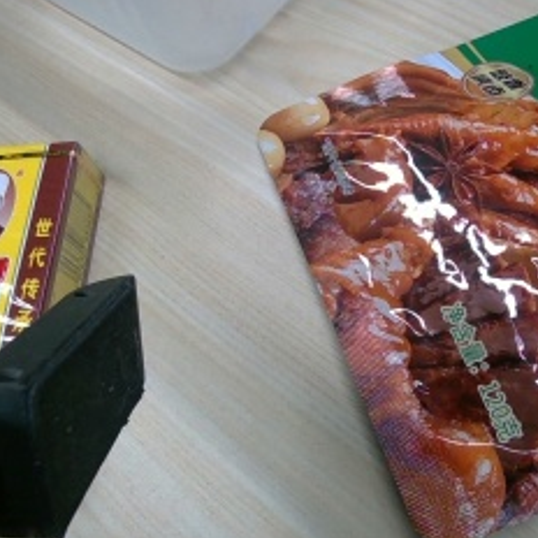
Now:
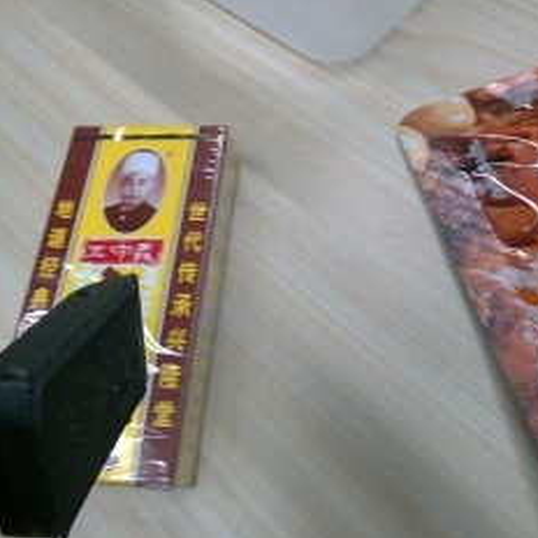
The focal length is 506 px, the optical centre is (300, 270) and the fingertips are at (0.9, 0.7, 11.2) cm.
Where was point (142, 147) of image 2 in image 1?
out of view
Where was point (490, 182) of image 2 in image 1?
[341, 179]
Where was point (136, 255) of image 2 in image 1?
out of view
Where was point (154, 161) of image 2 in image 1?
[4, 180]
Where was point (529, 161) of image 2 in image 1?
[378, 155]
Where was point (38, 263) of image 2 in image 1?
out of view
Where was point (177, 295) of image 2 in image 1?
[19, 312]
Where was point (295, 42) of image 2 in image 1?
[160, 56]
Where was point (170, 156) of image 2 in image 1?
[20, 175]
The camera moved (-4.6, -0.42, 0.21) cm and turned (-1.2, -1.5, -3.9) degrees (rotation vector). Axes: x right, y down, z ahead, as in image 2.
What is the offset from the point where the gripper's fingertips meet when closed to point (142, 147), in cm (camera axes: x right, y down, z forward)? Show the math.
Match in image 1: out of view, so can't triangulate
Depth ~ 17.9 cm
Right of the camera = (x - centre x) * depth / focal length = (142 - 300) * 17.9 / 506 = -5.6 cm
Down from the camera = (y - centre y) * depth / focal length = (147 - 270) * 17.9 / 506 = -4.4 cm
Offset = (right, down, depth) - fingertips = (-5.6, -4.4, 17.9) - (0.9, 0.7, 11.2) = (-6.5, -5.1, 6.7) cm
Between the fingers? no
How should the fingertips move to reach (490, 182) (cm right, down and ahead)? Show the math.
Match in image 1: (341, 179)
Lens distortion: small
Corrected for the turn = (341, 179) rotated by (1.2, 1.5, 3.9) degrees = (361, 171)
Disparity in x = 361 - 490 = -129 px
Pixels from centre = 361 - 300 = 61 px
Depth = (focal length * move right - pixels from centre * move ahead) / disparity = (506 * (-4.6) - 61 * 0.21) / (-129) = (-2327.6 - 12.81) / (-129) = -2340.41 / (-129) = 18.1 cm
Right of the camera = (x - centre x) * depth / focal length = (490 - 300) * 18.1 / 506 = 6.8 cm
Down from the camera = (y - centre y) * depth / focal length = (182 - 270) * 18.1 / 506 = -3.1 cm
Offset = (right, down, depth) - fingertips = (6.8, -3.1, 18.1) - (0.9, 0.7, 11.2) = (5.9, -3.8, 6.9) cm
Between the fingers? no
